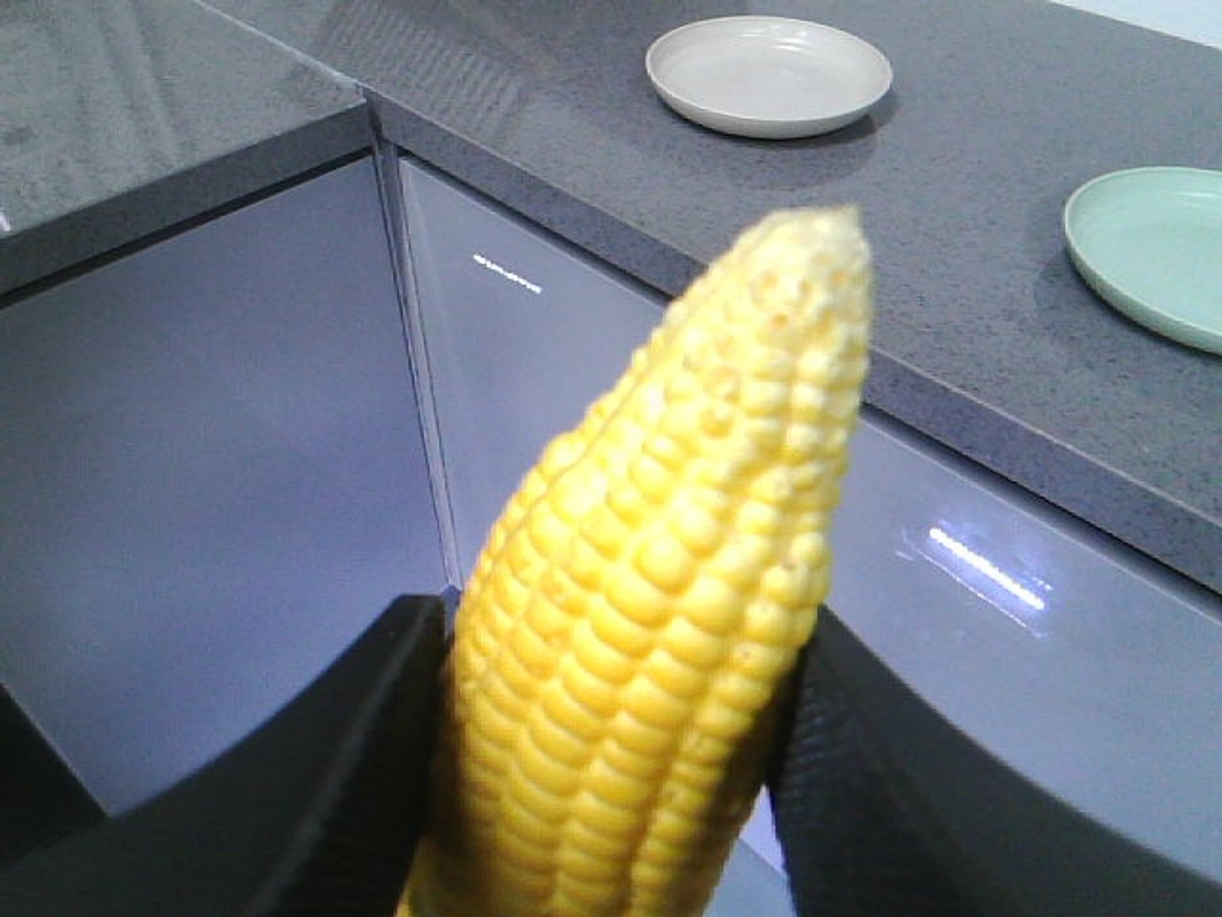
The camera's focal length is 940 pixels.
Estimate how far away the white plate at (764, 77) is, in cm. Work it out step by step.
Actual size: about 20.2 cm
Endpoints: (650, 77), (890, 77)
Apparent size = 890 - 650 = 240 px
Depth = focal length * actual size / apparent size = 940 * 20.2 / 240 = 79.1 cm
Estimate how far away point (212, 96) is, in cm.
80.5
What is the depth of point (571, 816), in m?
0.096
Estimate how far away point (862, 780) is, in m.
0.087
